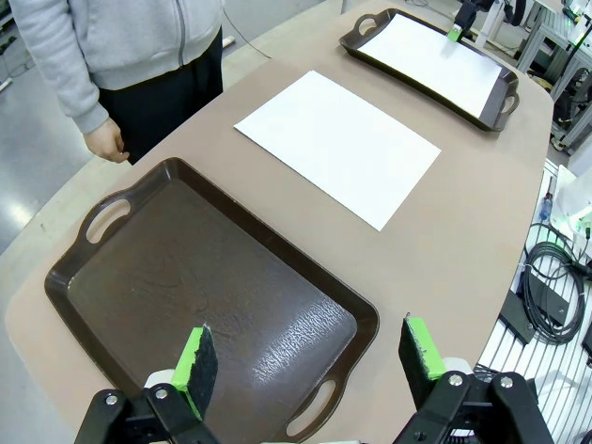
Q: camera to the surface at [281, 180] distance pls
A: Maybe 0.510 meters.
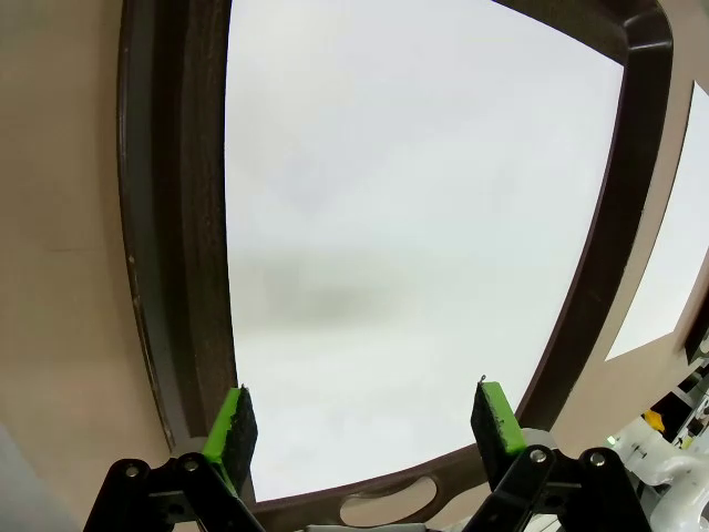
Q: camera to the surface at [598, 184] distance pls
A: Maybe 0.222 meters.
